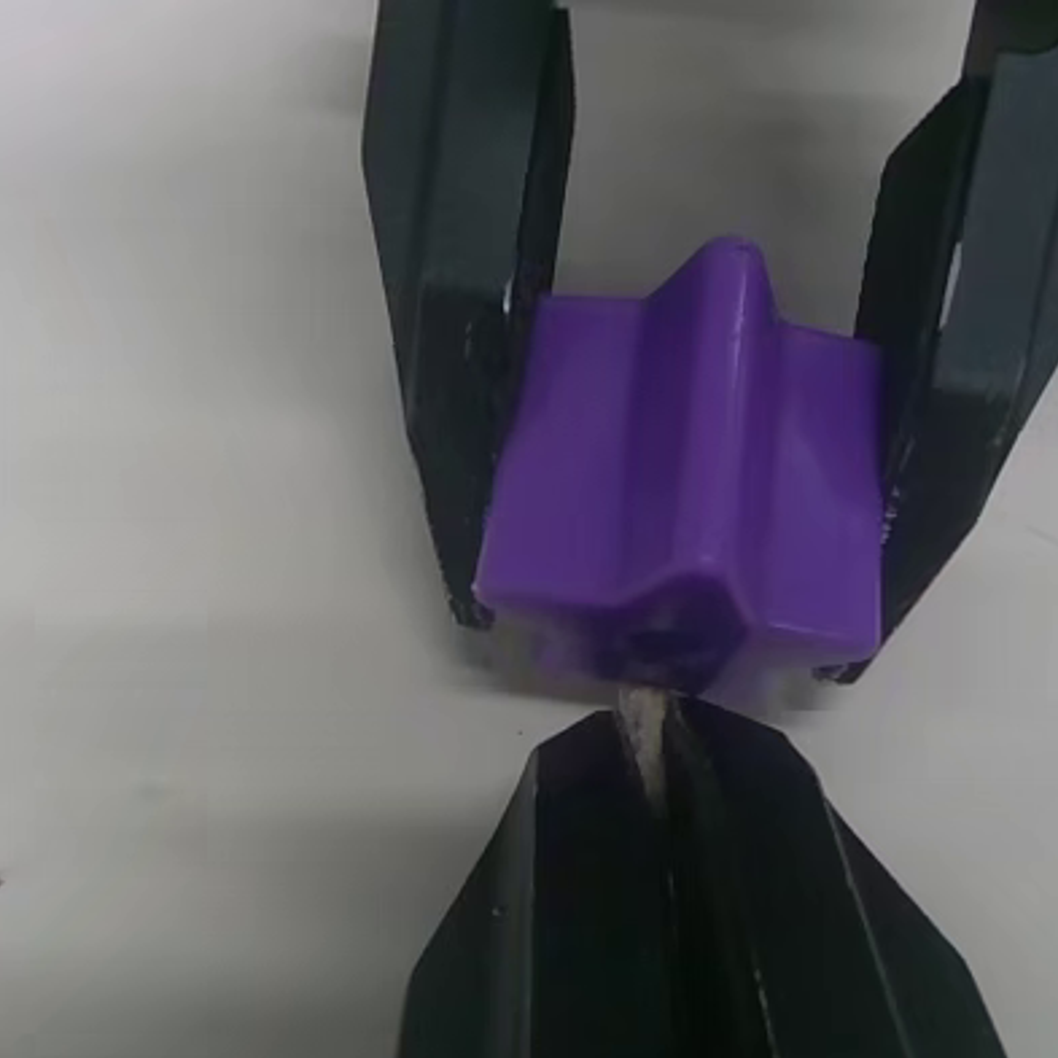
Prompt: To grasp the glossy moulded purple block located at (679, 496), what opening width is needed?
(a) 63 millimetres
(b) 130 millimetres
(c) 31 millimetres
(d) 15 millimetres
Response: c

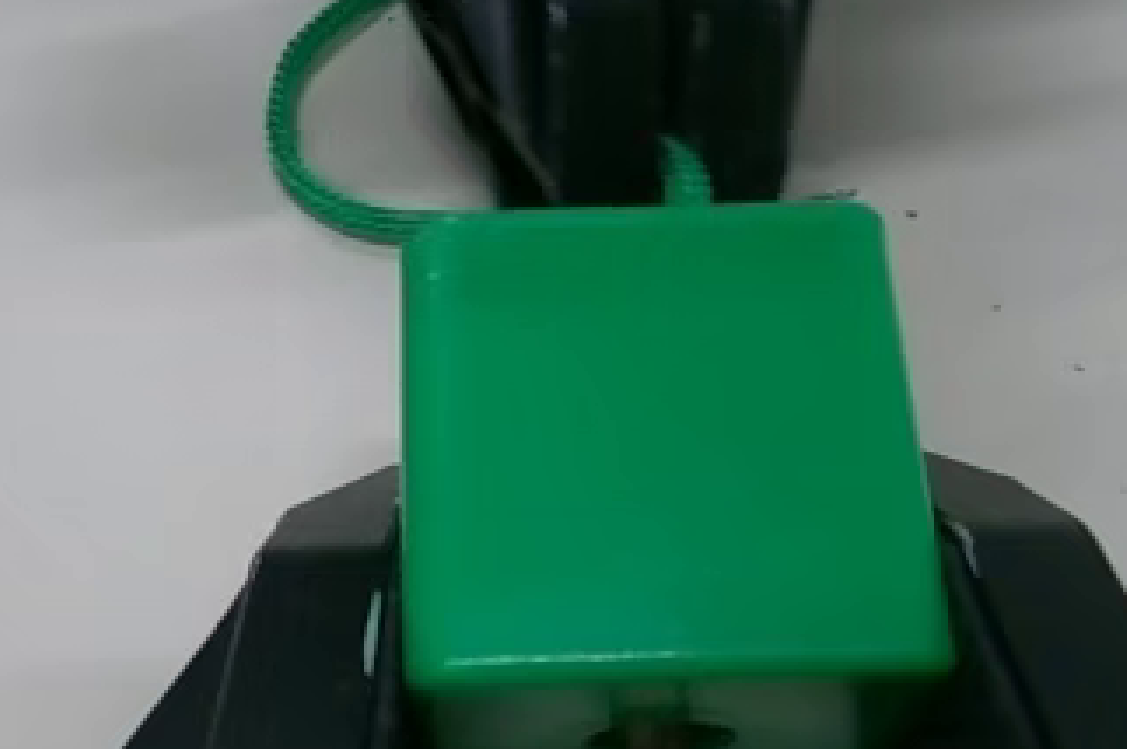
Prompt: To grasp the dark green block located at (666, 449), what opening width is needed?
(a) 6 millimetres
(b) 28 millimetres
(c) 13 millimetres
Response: b

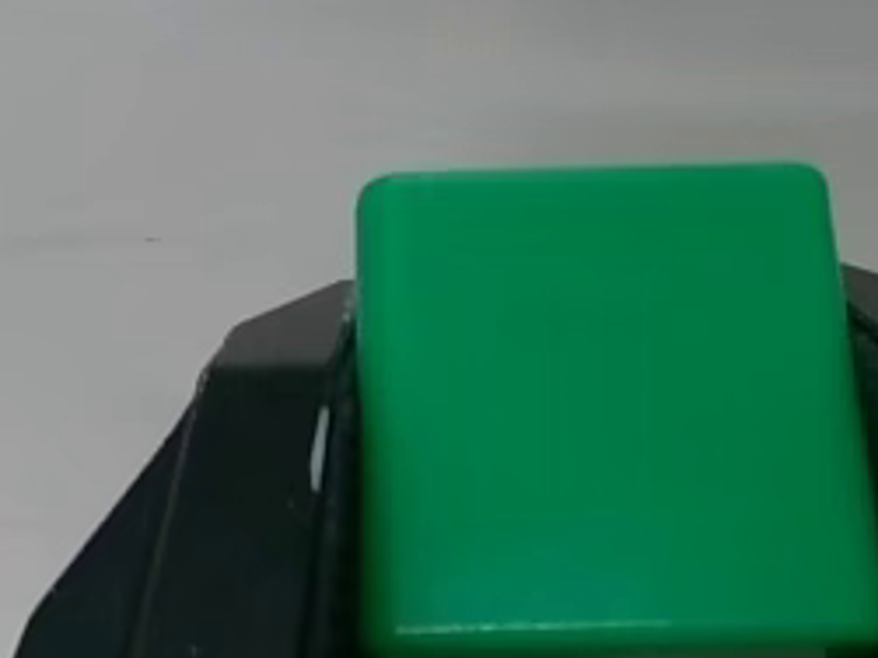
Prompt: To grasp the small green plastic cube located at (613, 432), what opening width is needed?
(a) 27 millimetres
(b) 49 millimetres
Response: a

